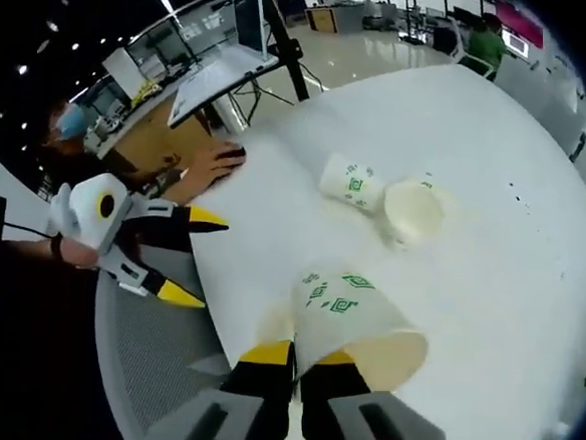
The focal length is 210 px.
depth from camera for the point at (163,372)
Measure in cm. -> It's about 18.7 cm away.
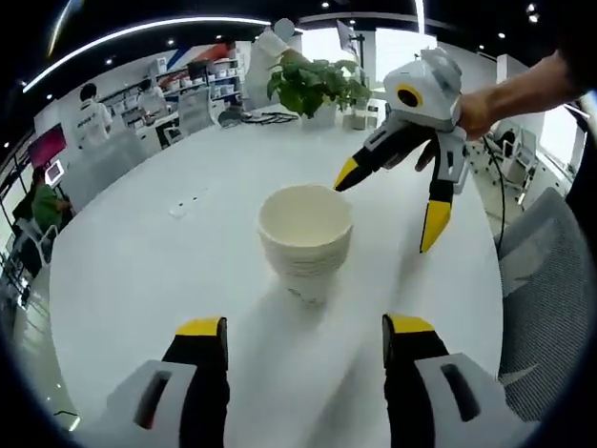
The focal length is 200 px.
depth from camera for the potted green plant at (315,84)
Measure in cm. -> It's about 55.0 cm away.
